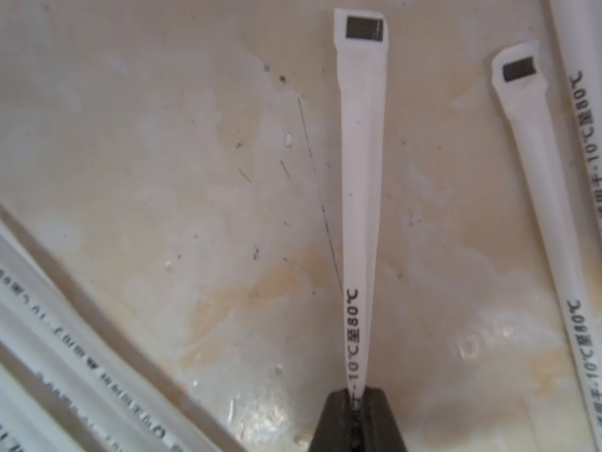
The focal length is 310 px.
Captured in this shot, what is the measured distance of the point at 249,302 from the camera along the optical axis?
4.13 inches

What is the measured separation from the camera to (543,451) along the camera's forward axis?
0.295ft

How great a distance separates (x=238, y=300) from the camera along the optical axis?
105 mm

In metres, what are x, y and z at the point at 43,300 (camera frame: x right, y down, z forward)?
(-0.082, 0.023, 0.115)

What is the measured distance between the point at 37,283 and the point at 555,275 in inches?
6.54

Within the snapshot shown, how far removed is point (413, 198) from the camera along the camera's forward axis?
0.308 ft

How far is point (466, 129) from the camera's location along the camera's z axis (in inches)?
3.53

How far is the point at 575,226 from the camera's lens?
85 mm

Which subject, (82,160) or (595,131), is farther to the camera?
(82,160)

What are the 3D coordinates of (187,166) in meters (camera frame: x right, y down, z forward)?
(-0.034, -0.017, 0.105)

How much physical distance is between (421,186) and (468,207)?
1.6 cm

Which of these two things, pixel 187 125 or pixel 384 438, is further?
pixel 187 125

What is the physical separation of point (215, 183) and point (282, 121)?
2.8 centimetres

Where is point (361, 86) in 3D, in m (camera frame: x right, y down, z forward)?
(0.018, -0.038, 0.092)

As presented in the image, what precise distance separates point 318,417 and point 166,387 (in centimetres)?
5.2

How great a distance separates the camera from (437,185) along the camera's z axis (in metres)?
0.092

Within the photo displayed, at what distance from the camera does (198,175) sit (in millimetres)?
105

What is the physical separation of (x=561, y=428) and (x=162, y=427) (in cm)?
13.3

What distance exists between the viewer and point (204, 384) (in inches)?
4.29

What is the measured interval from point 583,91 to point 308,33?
0.275 feet

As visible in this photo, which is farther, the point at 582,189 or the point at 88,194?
the point at 88,194
